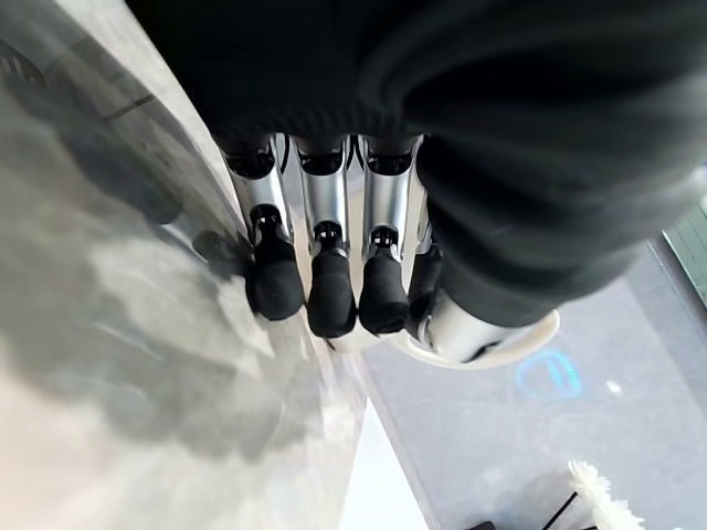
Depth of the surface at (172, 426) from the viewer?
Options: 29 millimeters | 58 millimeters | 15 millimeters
58 millimeters
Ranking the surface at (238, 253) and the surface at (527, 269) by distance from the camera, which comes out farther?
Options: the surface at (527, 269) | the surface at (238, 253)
the surface at (238, 253)
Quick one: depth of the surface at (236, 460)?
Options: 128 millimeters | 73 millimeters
73 millimeters
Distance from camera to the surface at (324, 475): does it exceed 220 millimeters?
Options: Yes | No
No
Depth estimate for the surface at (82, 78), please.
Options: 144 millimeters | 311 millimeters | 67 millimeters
67 millimeters
